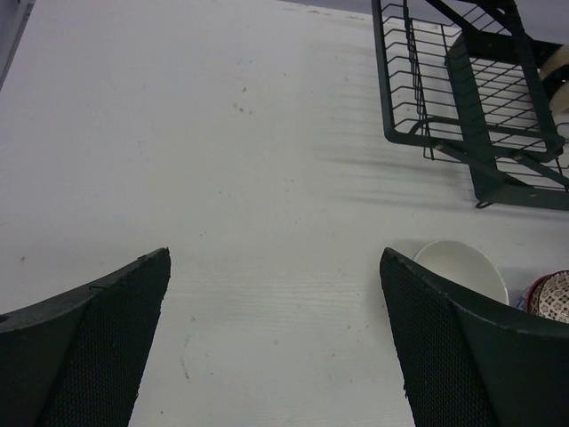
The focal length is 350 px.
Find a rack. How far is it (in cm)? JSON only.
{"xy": [465, 98], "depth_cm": 50.4}
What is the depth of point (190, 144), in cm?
45.5
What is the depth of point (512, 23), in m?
0.478
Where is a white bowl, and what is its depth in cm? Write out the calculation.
Location: (459, 262)
Endpoints: (424, 247), (504, 283)
Size in the image = √((504 − 424)² + (283 − 247)²) = 88 px
True size ≈ 9.6 cm
Depth = focal length × true size ÷ size in the image = 350 × 9.6 ÷ 88 = 38.2 cm
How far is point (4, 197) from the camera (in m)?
0.391
